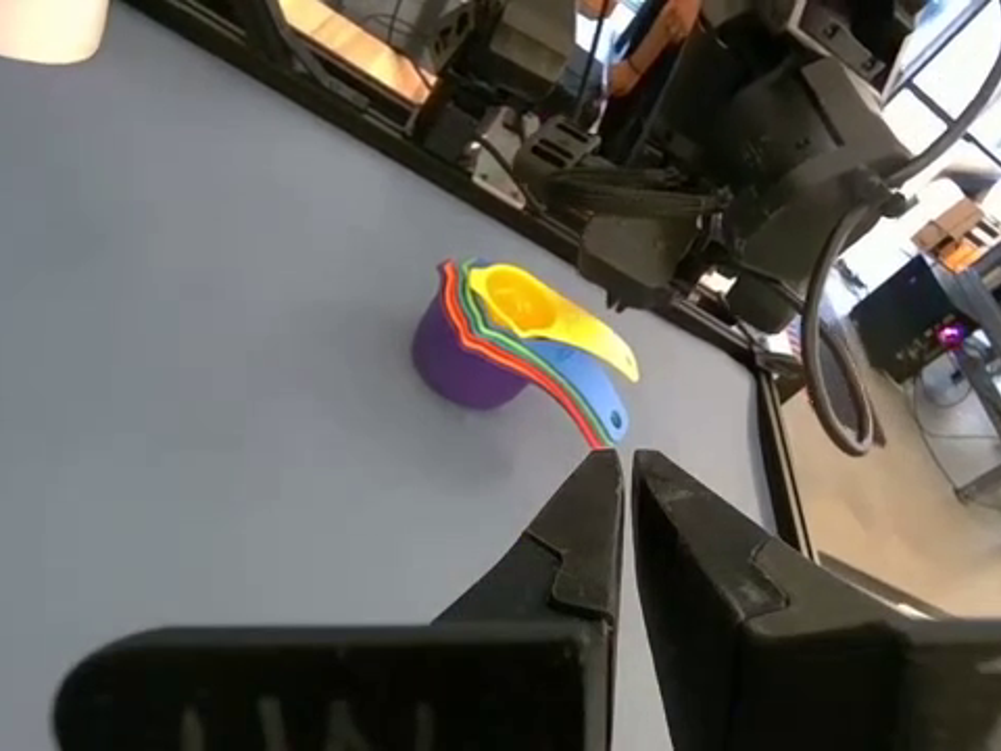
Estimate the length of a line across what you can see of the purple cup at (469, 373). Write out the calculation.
Actual size ≈ 6.9 cm
Edges: (424, 318), (495, 405)
Size in pixels = √((495 − 424)² + (405 − 318)²) = 112 px
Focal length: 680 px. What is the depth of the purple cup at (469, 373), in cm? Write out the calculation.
Depth = focal length × actual size / size in pixels = 680 × 6.9 / 112 = 41.9 cm
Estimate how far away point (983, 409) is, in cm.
336.6
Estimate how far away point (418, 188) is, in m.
0.551
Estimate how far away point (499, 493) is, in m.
0.405
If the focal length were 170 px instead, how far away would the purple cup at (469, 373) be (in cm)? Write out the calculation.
Depth = focal length × actual size / size in pixels = 170 × 6.9 / 112 = 10.5 cm
